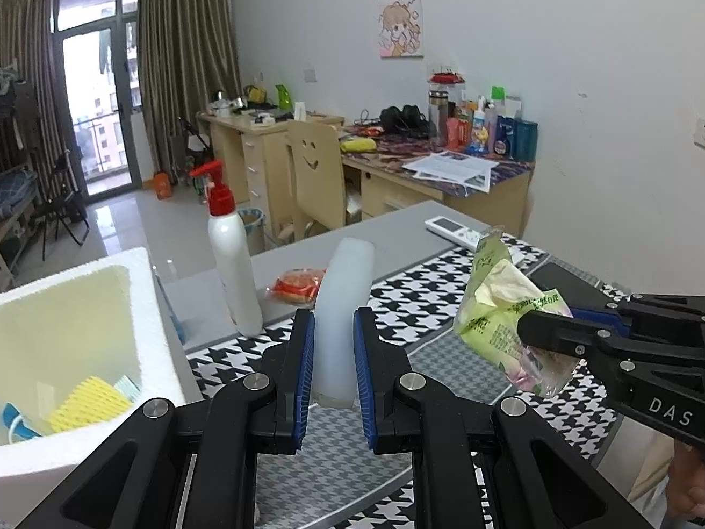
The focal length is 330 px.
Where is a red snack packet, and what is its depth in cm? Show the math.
Position in the image: (295, 286)
Endpoints: (295, 305), (297, 270)
Size in the image = √((297 - 295)² + (305 - 270)²) = 35 px
Physical size ≈ 4.7 cm
Distance = focal length × physical size / size in the image = 330 × 4.7 / 35 = 44.3 cm
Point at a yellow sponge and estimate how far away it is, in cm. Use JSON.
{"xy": [88, 401], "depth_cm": 17.5}
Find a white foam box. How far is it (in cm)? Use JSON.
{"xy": [142, 288], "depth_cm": 18.2}
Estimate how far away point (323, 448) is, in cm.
23.9
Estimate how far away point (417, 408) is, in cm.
7.1
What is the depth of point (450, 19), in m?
1.110
